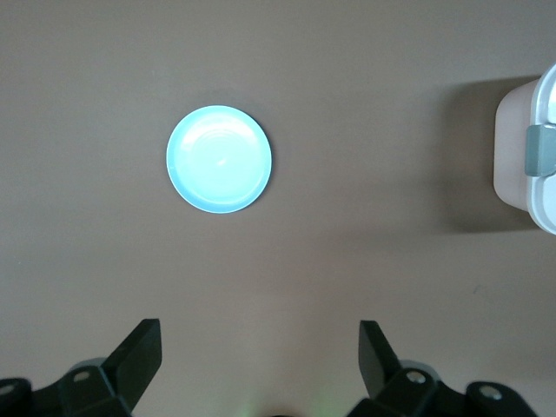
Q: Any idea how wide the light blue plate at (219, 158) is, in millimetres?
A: roughly 183 mm
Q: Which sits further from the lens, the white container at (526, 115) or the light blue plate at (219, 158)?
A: the light blue plate
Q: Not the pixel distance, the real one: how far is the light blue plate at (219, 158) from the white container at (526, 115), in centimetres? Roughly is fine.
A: roughly 46 cm
